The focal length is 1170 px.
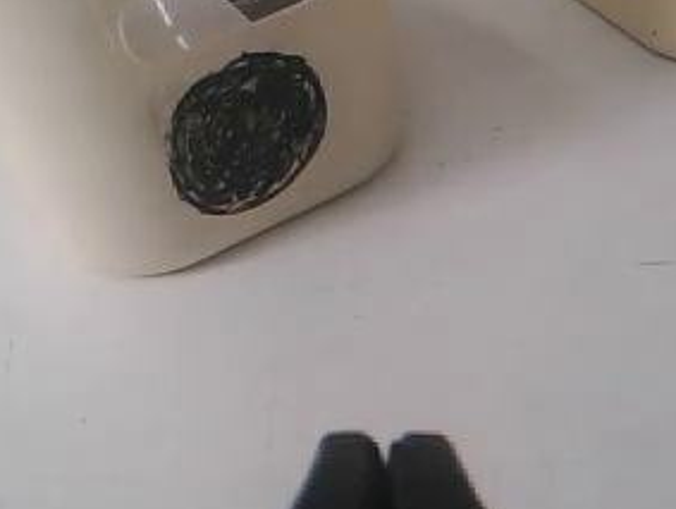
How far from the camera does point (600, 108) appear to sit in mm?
512

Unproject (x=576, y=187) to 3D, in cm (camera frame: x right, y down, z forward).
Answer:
(9.5, -2.7, 46.4)

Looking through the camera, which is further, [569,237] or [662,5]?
[662,5]

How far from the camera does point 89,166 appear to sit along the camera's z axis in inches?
16.76

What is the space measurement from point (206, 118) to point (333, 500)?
33.8 cm

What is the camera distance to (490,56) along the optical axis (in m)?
0.572

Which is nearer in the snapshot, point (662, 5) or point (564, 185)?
point (564, 185)

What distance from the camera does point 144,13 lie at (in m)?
0.422

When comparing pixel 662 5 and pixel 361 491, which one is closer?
pixel 361 491

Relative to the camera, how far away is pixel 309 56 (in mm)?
441

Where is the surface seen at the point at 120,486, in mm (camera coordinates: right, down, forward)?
(-68, 72, 375)

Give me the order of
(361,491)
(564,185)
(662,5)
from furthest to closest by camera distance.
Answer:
(662,5), (564,185), (361,491)

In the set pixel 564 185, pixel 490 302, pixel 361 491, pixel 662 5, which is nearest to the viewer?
pixel 361 491

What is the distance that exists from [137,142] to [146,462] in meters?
0.114

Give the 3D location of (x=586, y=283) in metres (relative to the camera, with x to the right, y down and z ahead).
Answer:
(0.088, 0.010, 0.414)

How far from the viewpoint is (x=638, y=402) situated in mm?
361

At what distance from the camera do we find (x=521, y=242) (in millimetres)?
441

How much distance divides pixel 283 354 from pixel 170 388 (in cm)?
4.0

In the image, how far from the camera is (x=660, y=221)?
0.436 m

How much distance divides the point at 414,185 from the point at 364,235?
0.128 ft

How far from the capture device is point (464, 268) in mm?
434

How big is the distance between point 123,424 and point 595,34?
1.015 feet

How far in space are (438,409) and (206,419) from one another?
0.077 metres
